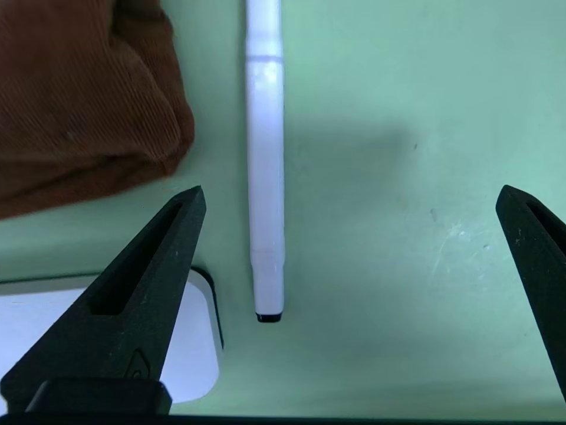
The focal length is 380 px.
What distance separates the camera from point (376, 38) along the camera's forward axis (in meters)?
0.158

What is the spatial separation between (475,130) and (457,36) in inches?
1.58

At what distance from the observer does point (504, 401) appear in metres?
0.189

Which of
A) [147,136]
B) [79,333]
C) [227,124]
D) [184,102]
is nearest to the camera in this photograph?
[79,333]

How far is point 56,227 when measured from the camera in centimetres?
19.2

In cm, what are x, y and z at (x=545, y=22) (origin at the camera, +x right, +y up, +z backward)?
(10.9, 7.9, -14.9)

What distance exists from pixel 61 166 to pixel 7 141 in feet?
0.093

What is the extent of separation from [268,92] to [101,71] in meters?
0.062

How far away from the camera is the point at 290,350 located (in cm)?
19.4

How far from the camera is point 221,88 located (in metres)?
0.170

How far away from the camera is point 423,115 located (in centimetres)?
16.3

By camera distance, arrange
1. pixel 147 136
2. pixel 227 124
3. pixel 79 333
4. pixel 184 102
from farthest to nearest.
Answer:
pixel 227 124 → pixel 184 102 → pixel 147 136 → pixel 79 333

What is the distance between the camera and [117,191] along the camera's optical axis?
0.172 meters

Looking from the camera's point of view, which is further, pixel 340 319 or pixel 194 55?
pixel 340 319

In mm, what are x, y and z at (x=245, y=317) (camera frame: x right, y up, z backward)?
(-18, -52, -193)

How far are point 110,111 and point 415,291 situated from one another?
0.486ft

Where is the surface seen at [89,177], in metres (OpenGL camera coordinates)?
(-0.079, 0.014, -0.164)

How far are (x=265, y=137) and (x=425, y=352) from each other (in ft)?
0.434

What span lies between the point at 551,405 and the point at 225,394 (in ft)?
0.563

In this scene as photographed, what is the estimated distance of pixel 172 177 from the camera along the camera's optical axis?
18.1 cm

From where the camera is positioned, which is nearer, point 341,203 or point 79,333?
point 79,333

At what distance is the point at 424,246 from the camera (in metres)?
0.175

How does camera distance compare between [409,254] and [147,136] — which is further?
[409,254]
